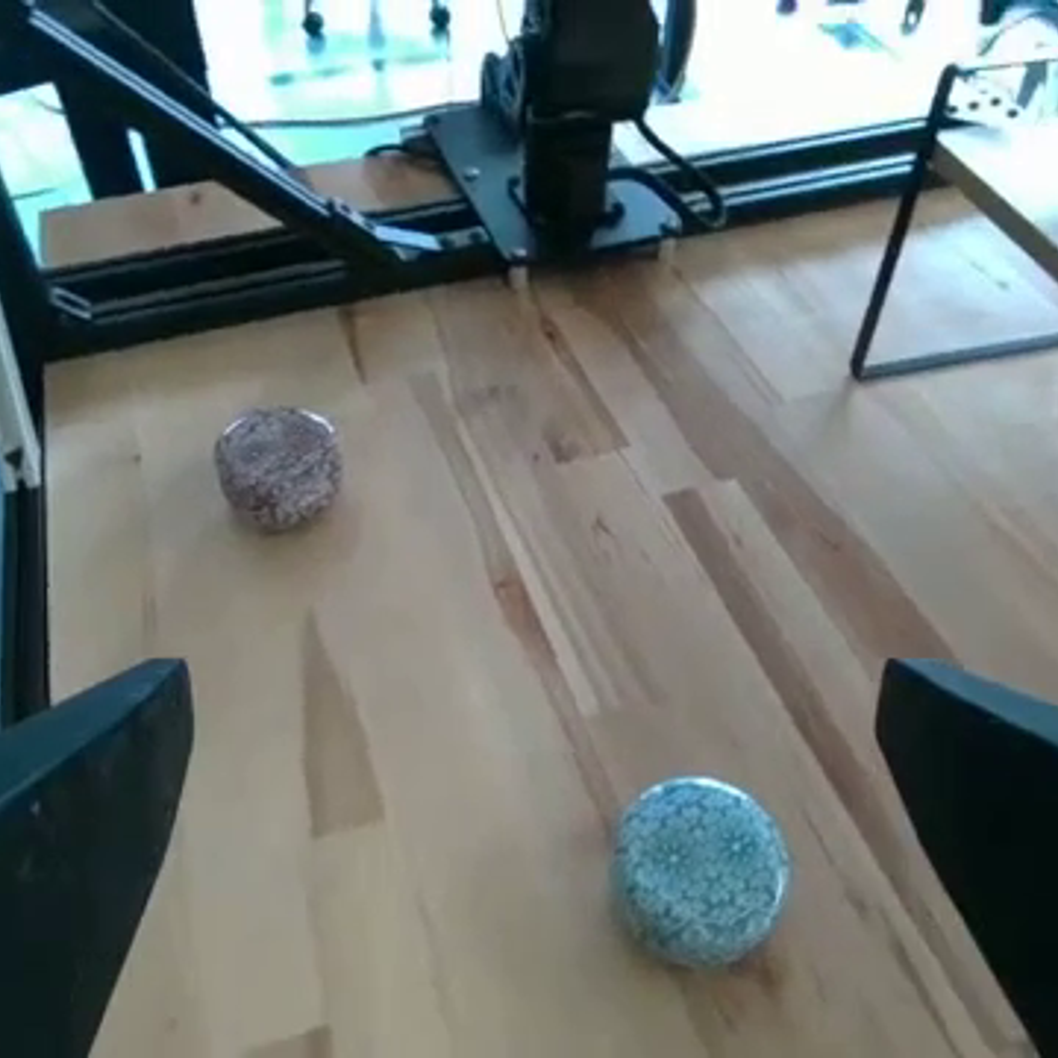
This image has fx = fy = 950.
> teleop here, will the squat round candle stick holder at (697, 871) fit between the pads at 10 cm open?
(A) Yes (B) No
(A) Yes
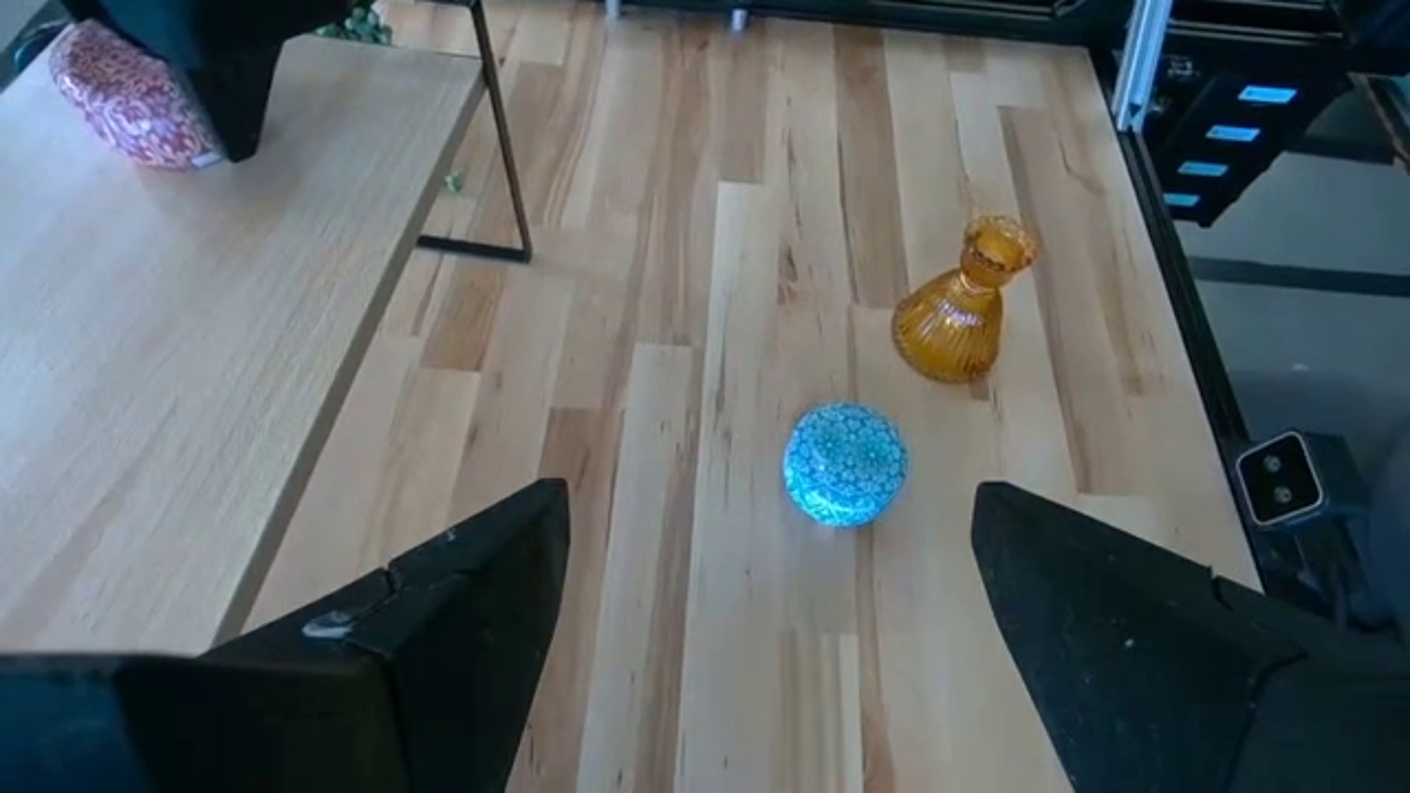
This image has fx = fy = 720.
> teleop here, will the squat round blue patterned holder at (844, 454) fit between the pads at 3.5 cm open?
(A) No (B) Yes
(A) No
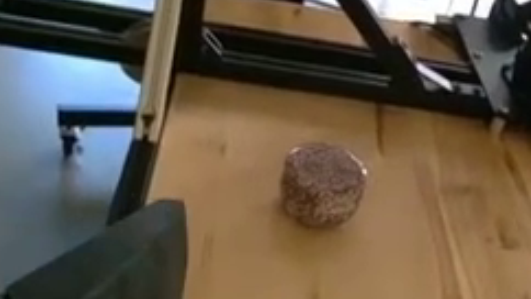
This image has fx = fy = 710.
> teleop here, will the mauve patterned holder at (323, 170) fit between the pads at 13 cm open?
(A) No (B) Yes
(B) Yes
